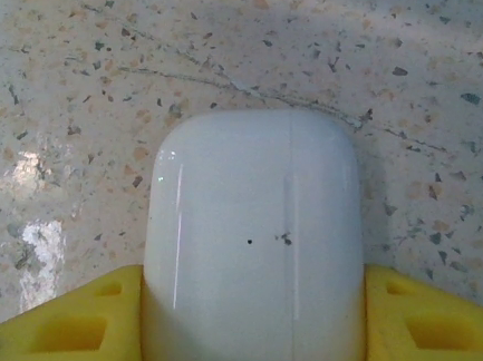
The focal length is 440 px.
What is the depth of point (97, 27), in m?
0.125
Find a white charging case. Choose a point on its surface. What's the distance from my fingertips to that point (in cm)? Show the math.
Where the fingertips would meet: pixel (255, 294), depth ≈ 9.3 cm
White charging case: pixel (253, 305), depth ≈ 7.6 cm
Forward = object depth - fingertip depth = 7.6 - 9.3 = -1.7 cm
Right of the fingertips ≈ -0.1 cm
Down from the fingertips ≈ -0.4 cm
Total distance = √(forward² + right² + down²) = √((-1.7)² + (-0.1)² + (-0.4)²) = 1.7 cm
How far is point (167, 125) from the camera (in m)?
0.114
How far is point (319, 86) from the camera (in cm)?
11.5
